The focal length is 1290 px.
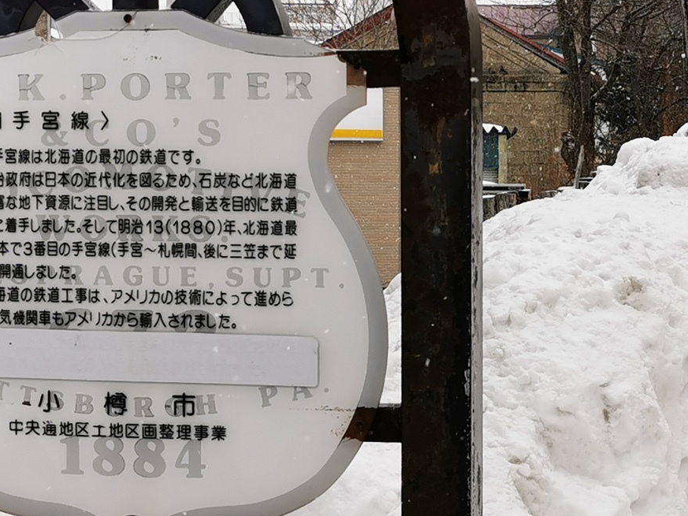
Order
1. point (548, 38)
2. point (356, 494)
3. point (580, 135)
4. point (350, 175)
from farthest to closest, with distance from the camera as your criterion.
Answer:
point (548, 38)
point (580, 135)
point (350, 175)
point (356, 494)

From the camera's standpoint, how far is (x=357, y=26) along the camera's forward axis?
1675 centimetres

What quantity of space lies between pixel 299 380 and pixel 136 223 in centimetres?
42

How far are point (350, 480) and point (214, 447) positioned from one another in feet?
5.96

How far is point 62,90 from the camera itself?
247 cm

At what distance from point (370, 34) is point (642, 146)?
10.1 metres

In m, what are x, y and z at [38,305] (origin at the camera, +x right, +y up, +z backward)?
(-0.57, -0.09, -2.51)

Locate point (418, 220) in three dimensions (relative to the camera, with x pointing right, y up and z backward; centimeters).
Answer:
(13, 7, -230)

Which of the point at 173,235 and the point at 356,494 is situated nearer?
the point at 173,235

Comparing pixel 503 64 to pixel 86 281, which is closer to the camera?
pixel 86 281

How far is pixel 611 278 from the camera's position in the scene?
5.24 metres

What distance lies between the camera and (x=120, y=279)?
245cm

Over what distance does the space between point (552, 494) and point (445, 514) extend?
211 cm

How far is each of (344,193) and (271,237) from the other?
12.1 meters

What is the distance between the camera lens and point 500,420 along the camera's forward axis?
4.49m

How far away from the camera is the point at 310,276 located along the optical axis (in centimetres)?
237

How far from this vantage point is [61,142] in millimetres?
2470

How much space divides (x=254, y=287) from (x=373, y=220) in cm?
1207

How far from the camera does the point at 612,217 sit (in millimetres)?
6037

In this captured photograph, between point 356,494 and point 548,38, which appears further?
point 548,38

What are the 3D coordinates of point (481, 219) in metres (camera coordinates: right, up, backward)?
(0.26, 0.07, -2.45)

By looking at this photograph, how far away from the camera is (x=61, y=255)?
8.16 feet

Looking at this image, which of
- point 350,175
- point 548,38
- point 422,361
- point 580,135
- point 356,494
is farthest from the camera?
point 548,38
